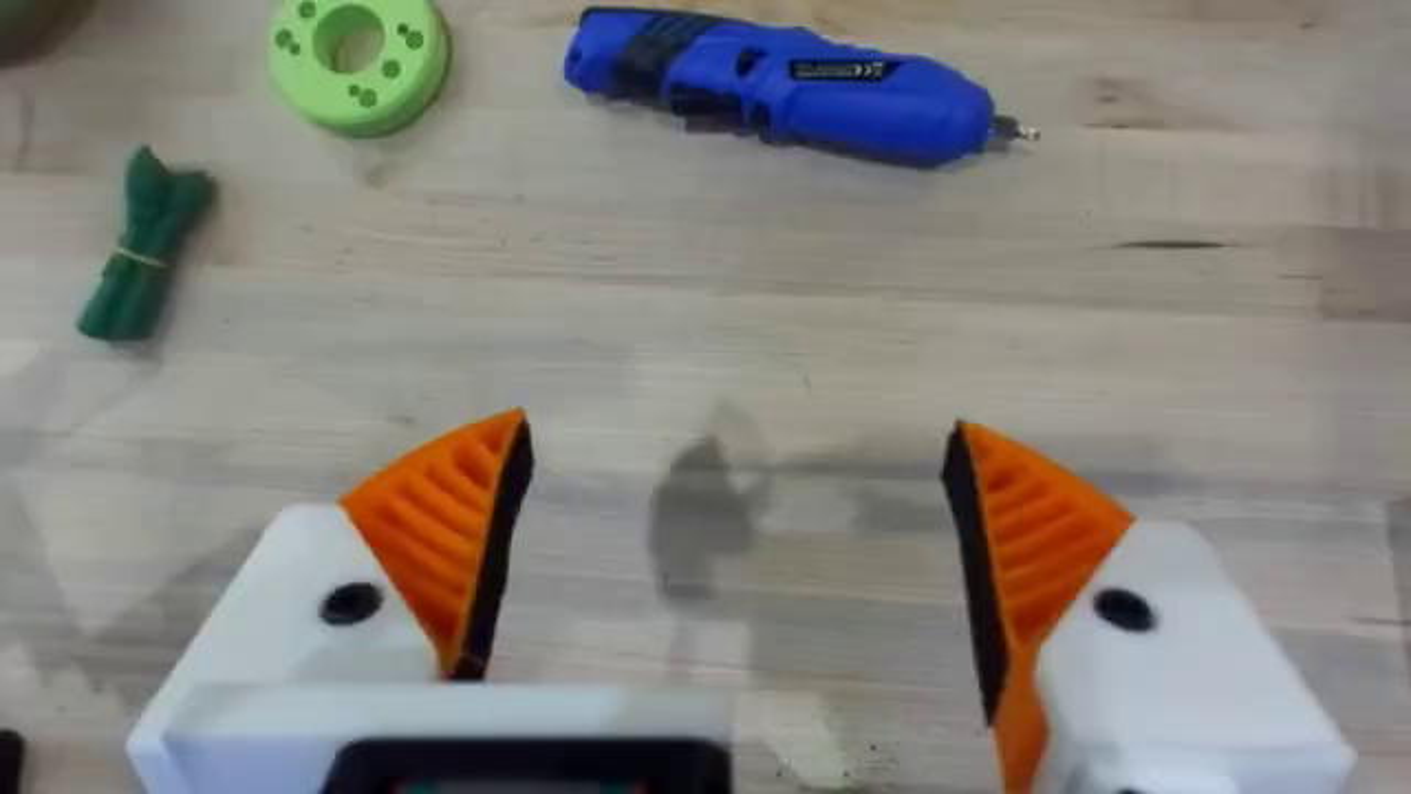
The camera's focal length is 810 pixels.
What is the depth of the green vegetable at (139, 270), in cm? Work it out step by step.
Real size ≈ 9.2 cm
Edge pixels: (116, 342), (173, 170)
Apparent size = sqrt((173 - 116)^2 + (342 - 170)^2) = 181 px
Depth = focal length * real size / apparent size = 810 * 9.2 / 181 = 41.2 cm
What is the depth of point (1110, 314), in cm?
39.1
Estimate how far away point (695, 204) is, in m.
0.411
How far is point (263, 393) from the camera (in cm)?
41.7
